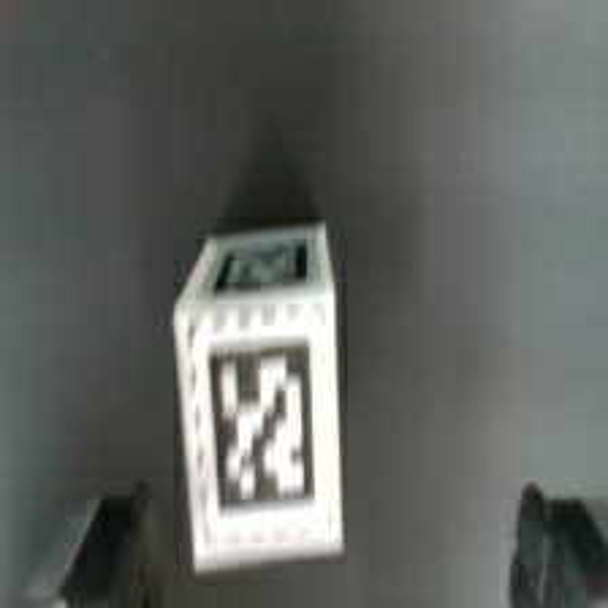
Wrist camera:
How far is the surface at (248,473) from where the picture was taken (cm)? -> 8.8 cm
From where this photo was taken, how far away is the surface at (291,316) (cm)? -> 8.3 cm
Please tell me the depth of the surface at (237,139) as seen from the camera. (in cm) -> 10.6 cm
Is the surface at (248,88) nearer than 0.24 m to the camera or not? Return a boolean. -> true
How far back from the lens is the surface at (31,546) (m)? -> 0.124 m
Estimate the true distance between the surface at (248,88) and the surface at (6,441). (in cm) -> 8.6 cm
